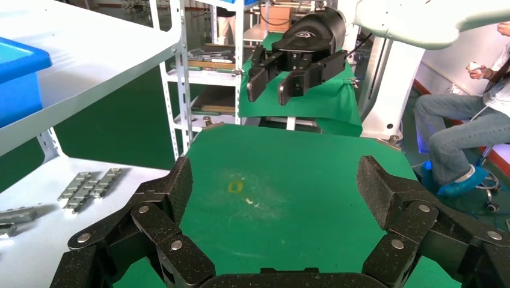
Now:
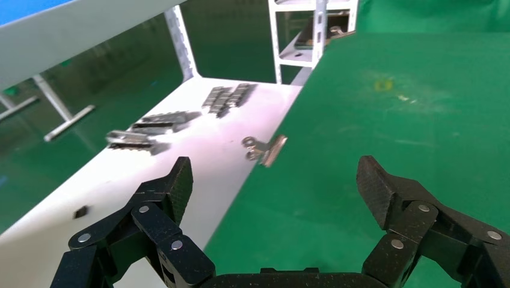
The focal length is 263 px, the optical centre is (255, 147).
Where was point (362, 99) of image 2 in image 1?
[214, 203]
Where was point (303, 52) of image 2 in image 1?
[198, 117]
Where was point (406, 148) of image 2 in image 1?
[240, 261]
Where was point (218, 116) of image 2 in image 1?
[76, 211]
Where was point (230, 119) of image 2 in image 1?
[92, 211]
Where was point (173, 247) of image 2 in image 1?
on the gripper
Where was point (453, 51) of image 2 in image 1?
[296, 151]
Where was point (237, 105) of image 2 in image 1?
[101, 196]
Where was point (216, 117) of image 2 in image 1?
[73, 213]
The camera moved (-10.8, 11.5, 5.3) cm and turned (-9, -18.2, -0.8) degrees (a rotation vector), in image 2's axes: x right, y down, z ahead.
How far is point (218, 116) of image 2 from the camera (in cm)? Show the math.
In image 1: (76, 211)
Lens distortion: small
Without the rotation = (76, 211) rotated by (9, 18.2, 0.8) degrees = (181, 161)
Parallax in y = 161 − 116 = 45 px
Pixels from centre = 161 − 147 = 14 px
Depth = (focal length × move down − pixels from centre × move ahead) / parallax = (263 × 11.5 − 14 × 5.3) / 45 = (3024.5 − 74.2) / 45 = 2950.3 / 45 = 65.6 cm
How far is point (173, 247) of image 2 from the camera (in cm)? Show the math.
In image 1: it moves with the camera, so can't triangulate
Depth by eye ≈ 8.7 cm
